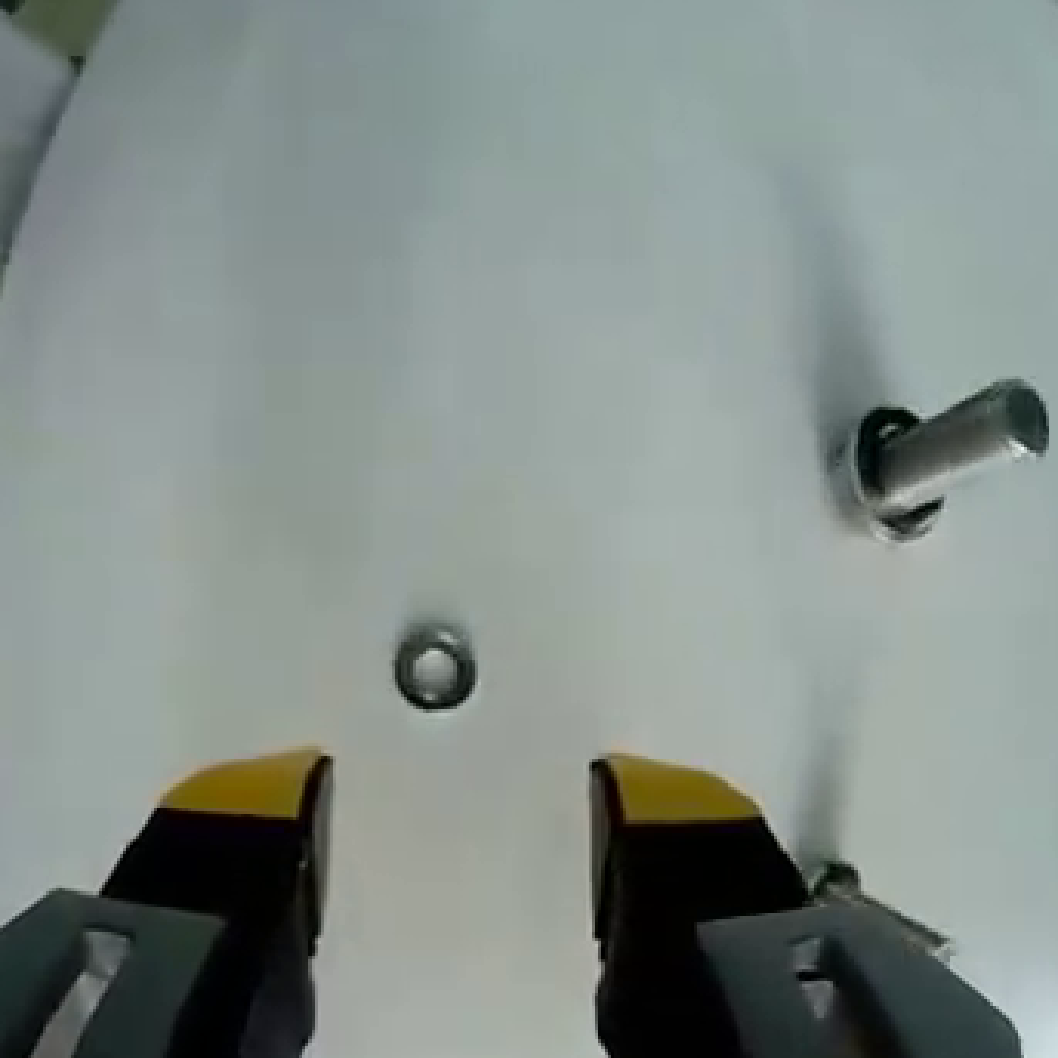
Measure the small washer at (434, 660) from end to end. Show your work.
Real span ≈ 2.1 cm
Endpoints: (434, 627), (434, 710)
Span in pixels = 710 - 627 = 83 px
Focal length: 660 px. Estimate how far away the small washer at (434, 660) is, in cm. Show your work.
Depth = focal length · real span / span in pixels = 660 · 2.1 / 83 = 16.7 cm
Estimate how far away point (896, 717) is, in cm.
14.6
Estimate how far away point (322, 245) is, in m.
0.185
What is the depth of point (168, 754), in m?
0.152
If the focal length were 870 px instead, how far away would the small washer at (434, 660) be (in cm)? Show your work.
Depth = focal length · real span / span in pixels = 870 · 2.1 / 83 = 22.0 cm
